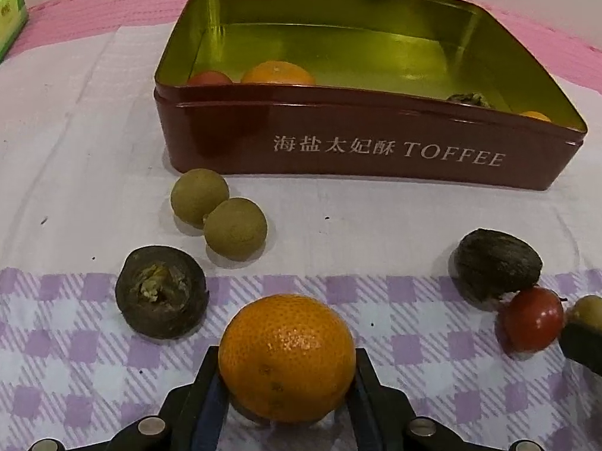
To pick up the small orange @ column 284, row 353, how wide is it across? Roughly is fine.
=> 4 cm
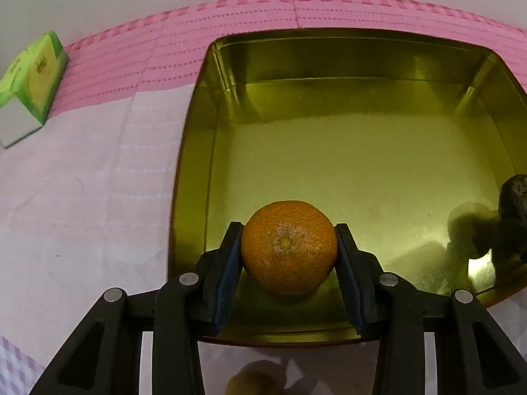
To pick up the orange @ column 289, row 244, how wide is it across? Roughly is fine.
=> 4 cm
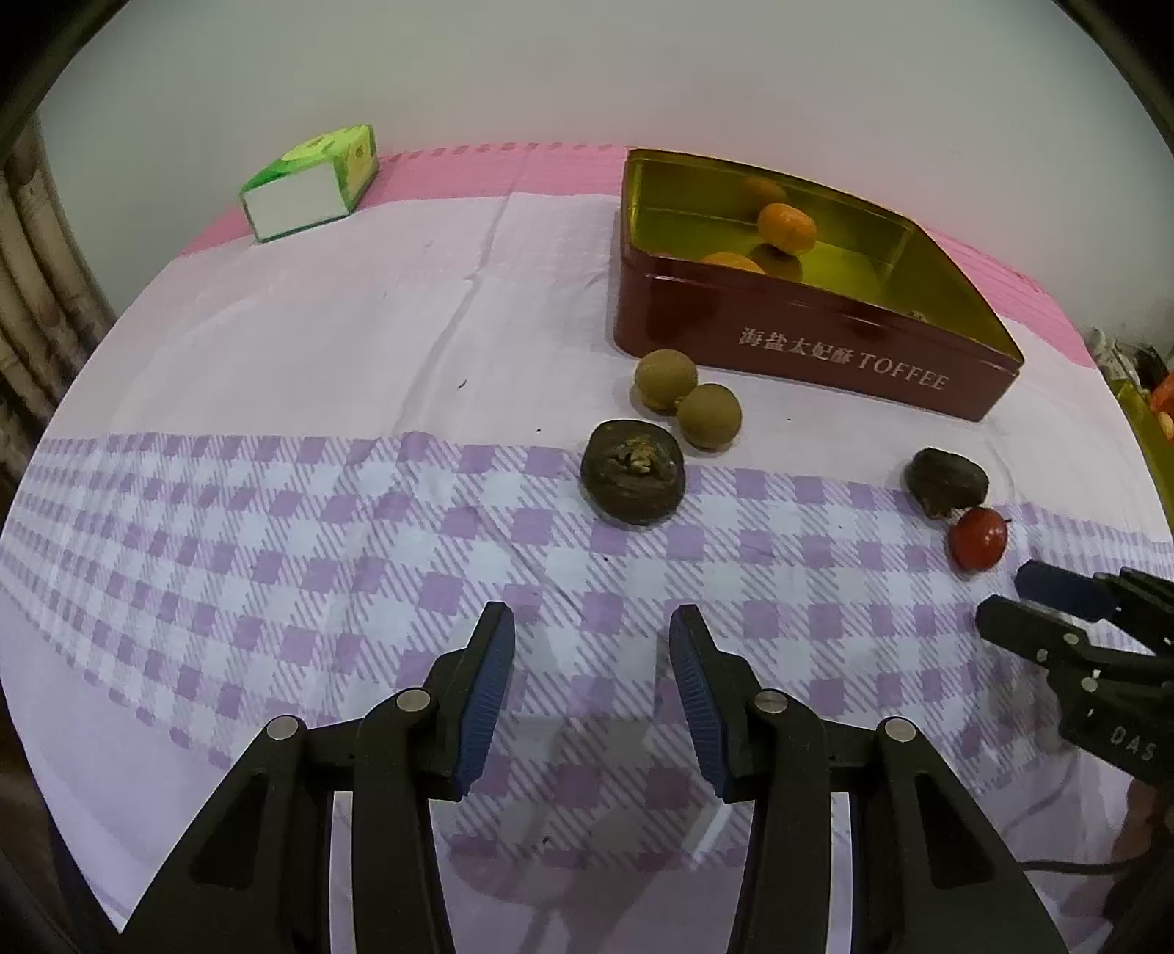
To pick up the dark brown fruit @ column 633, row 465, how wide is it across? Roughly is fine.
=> 3 cm
